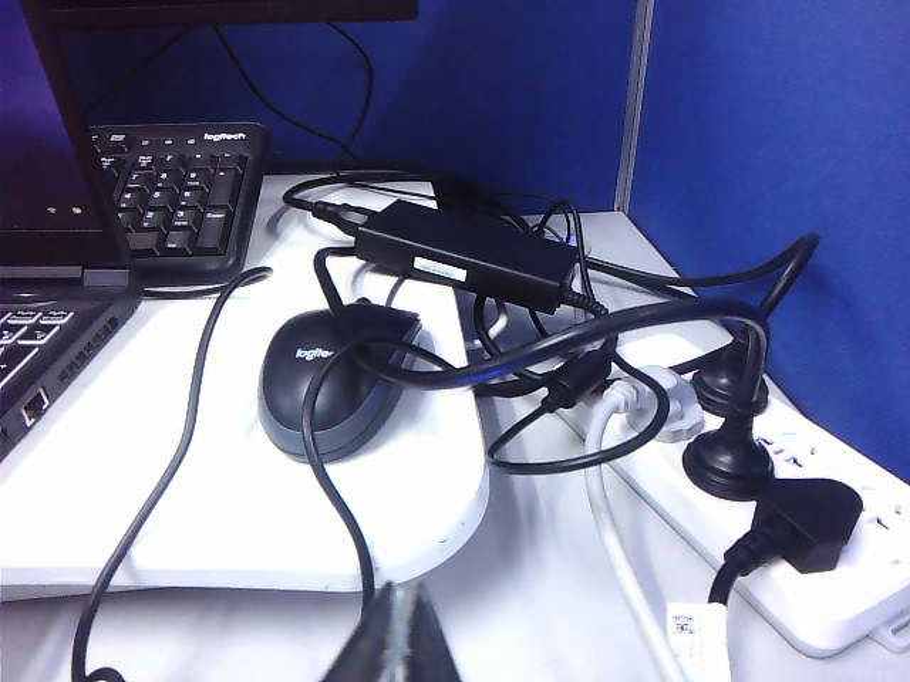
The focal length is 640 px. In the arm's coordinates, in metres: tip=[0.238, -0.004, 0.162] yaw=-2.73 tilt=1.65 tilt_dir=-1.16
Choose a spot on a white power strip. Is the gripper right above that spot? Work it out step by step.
White power strip: pixel (839, 603)
Spot straight below the gripper: below the picture
Offset right in the picture ≈ 0.145 m
Offset up in the picture ≈ 0.107 m
Picture right, in the arm's axes = (cos(yaw), sin(yaw)) = (cos(-2.73), sin(-2.73)) = (-0.916, -0.400)
Picture up, in the arm's axes = (-sin(yaw), cos(yaw)) = (0.400, -0.916)
Move = offset right × picture right + offset up × picture up = 0.145 × (-0.916, -0.400) + 0.107 × (0.400, -0.916) = (-0.090, -0.156) m
New position = tip + move = (0.238, -0.004) + (-0.090, -0.156) = (0.148, -0.160) m
Distance to move = √((-0.090)² + (-0.156)²) = 0.180 m
Lined up (within 0.02 m)? 0.180 ≥ 0.02, so no
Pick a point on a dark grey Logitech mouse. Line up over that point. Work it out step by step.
Dark grey Logitech mouse: pixel (334, 377)
Spot straight below the gripper: below the picture
Offset right in the picture ≈ -0.047 m
Offset up in the picture ≈ 0.150 m
Picture right, in the arm's axes = (cos(yaw), sin(yaw)) = (cos(-2.73), sin(-2.73)) = (-0.916, -0.400)
Picture up, in the arm's axes = (-sin(yaw), cos(yaw)) = (0.400, -0.916)
Move = offset right × picture right + offset up × picture up = -0.047 × (-0.916, -0.400) + 0.150 × (0.400, -0.916) = (0.103, -0.119) m
New position = tip + move = (0.238, -0.004) + (0.103, -0.119) = (0.341, -0.123) m
Distance to move = √(0.103² + (-0.119)²) = 0.157 m
Lined up to begin with (within 0.02 m)? 0.157 ≥ 0.02, so no
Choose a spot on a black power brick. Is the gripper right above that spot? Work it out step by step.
Black power brick: pixel (469, 255)
Spot straight below the gripper: below the picture
Offset right in the picture ≈ 0.005 m
Offset up in the picture ≈ 0.303 m
Picture right, in the arm's axes = (cos(yaw), sin(yaw)) = (cos(-2.73), sin(-2.73)) = (-0.916, -0.400)
Picture up, in the arm's axes = (-sin(yaw), cos(yaw)) = (0.400, -0.916)
Move = offset right × picture right + offset up × picture up = 0.005 × (-0.916, -0.400) + 0.303 × (0.400, -0.916) = (0.117, -0.280) m
New position = tip + move = (0.238, -0.004) + (0.117, -0.280) = (0.355, -0.284) m
Distance to move = √(0.117² + (-0.280)²) = 0.303 m
Lined up (within 0.02 m)? 0.303 ≥ 0.02, so no
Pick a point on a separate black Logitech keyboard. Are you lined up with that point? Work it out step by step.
Separate black Logitech keyboard: pixel (177, 185)
Spot straight below the gripper: below the picture
Offset right in the picture ≈ -0.191 m
Offset up in the picture ≈ 0.359 m
Picture right, in the arm's axes = (cos(yaw), sin(yaw)) = (cos(-2.73), sin(-2.73)) = (-0.916, -0.400)
Picture up, in the arm's axes = (-sin(yaw), cos(yaw)) = (0.400, -0.916)
Move = offset right × picture right + offset up × picture up = -0.191 × (-0.916, -0.400) + 0.359 × (0.400, -0.916) = (0.319, -0.252) m
New position = tip + move = (0.238, -0.004) + (0.319, -0.252) = (0.557, -0.256) m
Distance to move = √(0.319² + (-0.252)²) = 0.407 m
Lined up (within 0.02 m)? 0.407 ≥ 0.02, so no
